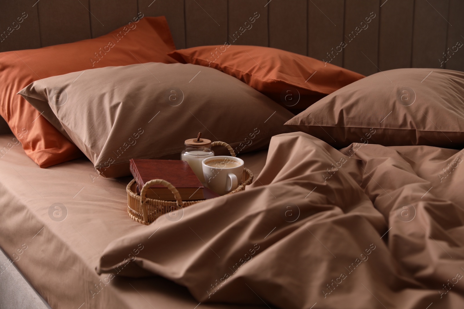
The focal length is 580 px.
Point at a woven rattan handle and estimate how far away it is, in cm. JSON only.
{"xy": [148, 187], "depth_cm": 109.5}
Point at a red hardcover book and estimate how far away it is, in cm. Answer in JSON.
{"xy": [170, 175], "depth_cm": 114.1}
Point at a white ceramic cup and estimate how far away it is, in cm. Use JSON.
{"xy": [222, 174], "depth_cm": 119.1}
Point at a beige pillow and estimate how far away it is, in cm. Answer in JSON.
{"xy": [154, 111], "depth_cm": 137.5}
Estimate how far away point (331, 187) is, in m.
1.007
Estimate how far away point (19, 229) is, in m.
1.242
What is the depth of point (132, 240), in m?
0.937
